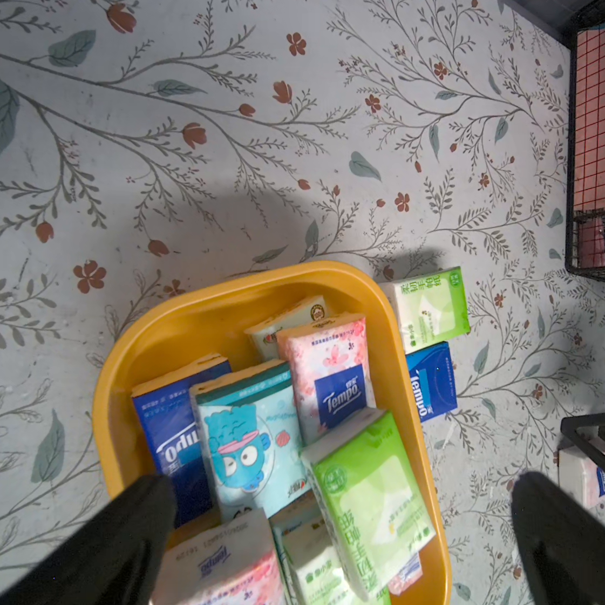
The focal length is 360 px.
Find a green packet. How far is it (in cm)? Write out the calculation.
Position in the image: (356, 462)
Edge pixels: (325, 519), (417, 485)
Size in the image = √((417 - 325)² + (519 - 485)²) = 98 px
Real size ≈ 5.1 cm
Distance = focal length × real size / size in the image = 360 × 5.1 / 98 = 18.7 cm
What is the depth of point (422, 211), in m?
0.320
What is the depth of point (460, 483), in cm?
32.3
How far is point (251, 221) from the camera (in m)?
0.250
